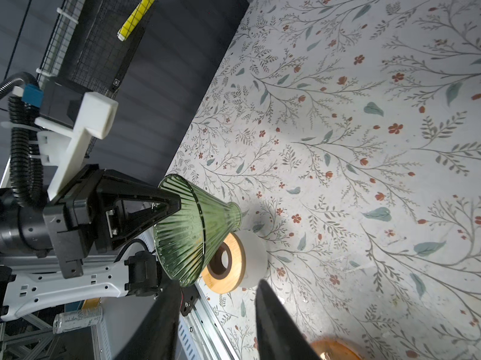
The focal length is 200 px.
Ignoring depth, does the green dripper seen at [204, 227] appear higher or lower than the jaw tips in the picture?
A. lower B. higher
B. higher
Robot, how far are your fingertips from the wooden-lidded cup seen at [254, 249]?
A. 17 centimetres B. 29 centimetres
B. 29 centimetres
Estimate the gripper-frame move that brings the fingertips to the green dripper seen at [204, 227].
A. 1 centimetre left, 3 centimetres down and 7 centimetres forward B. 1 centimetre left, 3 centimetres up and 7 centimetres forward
A. 1 centimetre left, 3 centimetres down and 7 centimetres forward
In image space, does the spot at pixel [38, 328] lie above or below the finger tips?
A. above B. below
B. below
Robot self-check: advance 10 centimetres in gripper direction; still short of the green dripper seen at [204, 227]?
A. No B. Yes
A. No
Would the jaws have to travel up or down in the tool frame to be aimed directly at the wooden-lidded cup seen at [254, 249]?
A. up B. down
B. down
